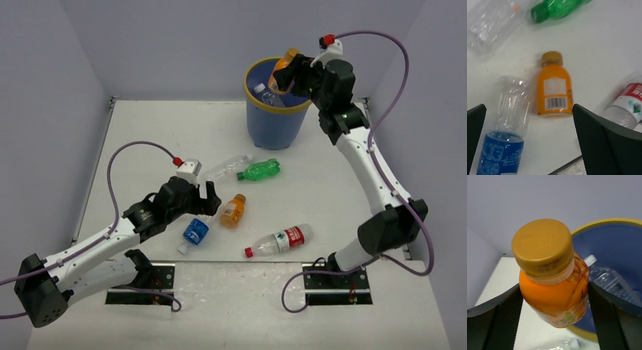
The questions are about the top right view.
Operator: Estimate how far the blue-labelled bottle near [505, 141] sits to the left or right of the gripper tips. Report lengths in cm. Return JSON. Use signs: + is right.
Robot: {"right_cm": -3.4}
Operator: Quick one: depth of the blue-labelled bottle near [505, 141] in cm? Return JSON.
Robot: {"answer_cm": 20.5}
